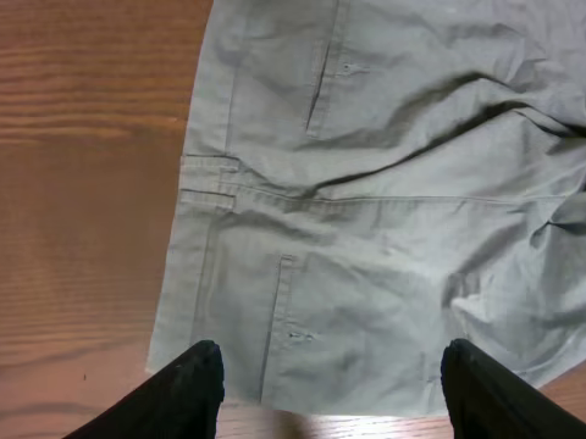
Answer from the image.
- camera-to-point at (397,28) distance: 14 inches.
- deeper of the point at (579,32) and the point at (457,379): The point at (579,32).
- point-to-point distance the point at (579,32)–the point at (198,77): 14 inches.
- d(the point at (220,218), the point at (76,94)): 6 inches.
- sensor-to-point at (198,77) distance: 14 inches.
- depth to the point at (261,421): 15 inches.
